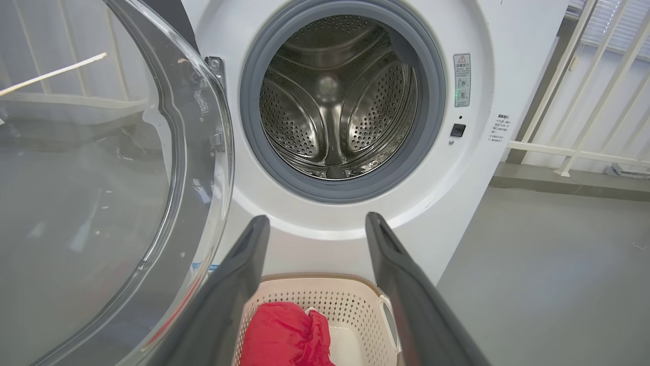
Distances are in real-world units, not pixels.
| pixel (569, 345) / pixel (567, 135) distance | 106.3 cm |
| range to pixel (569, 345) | 56.1 cm |
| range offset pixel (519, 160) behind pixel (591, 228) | 28.4 cm |
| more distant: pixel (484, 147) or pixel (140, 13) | pixel (484, 147) |
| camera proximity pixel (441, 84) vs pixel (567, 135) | pixel (441, 84) |
